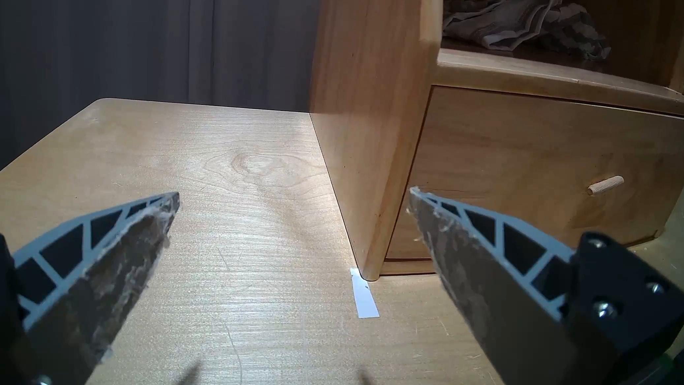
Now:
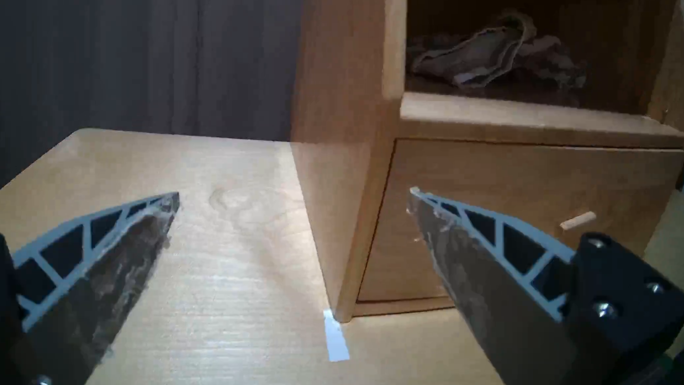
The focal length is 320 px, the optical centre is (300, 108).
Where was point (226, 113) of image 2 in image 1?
[242, 89]
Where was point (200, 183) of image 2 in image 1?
[222, 149]
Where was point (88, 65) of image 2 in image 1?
[105, 41]
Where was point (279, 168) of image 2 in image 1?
[300, 136]
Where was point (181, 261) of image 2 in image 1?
[206, 221]
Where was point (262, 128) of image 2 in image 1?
[278, 104]
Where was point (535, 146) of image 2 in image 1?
[568, 102]
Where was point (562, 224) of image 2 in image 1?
[591, 187]
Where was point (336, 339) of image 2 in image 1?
[364, 297]
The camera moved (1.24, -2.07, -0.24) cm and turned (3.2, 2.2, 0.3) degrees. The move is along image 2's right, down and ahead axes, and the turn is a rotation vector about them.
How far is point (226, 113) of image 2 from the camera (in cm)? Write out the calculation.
In image 1: (242, 89)
Lens distortion: small
Corrected for the turn = (242, 89) rotated by (-3.2, -2.2, -0.3) degrees = (229, 107)
Shift in y = 107 - 113 = -6 px, too small to triangulate
Depth by eye ≈ 103.1 cm
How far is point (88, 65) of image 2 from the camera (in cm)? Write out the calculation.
In image 1: (105, 41)
Lens distortion: too large to triangulate
Depth by eye ≈ 94.3 cm
